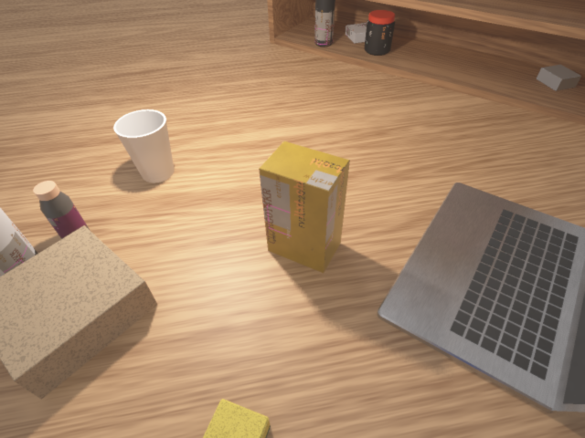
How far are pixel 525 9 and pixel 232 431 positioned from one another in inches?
37.73

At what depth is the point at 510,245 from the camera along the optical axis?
56.9cm

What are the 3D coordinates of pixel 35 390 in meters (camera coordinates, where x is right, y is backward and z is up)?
(-0.294, -0.427, -0.196)

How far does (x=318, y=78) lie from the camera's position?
38.74 inches

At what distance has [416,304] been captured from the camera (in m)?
0.504

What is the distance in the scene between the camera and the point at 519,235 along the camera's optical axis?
58.3 centimetres

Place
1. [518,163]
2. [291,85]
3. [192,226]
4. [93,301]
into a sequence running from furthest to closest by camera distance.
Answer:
[291,85]
[518,163]
[192,226]
[93,301]

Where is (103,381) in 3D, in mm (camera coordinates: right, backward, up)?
(-230, -454, -199)

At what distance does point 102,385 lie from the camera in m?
0.451

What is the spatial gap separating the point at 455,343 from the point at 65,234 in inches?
23.17

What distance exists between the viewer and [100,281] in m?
0.484

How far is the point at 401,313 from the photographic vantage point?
1.625 feet

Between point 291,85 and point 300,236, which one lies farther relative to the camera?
point 291,85

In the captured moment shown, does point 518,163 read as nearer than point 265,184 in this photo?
No

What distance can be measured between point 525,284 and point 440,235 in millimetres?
131

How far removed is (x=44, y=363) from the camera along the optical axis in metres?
0.419

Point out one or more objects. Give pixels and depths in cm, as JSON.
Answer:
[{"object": "box", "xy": [66, 309], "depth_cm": 45.7}, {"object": "laptop", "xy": [499, 297], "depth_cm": 50.8}, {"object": "bottle", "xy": [58, 209], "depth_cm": 55.4}]

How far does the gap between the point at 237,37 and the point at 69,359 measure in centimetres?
105.6
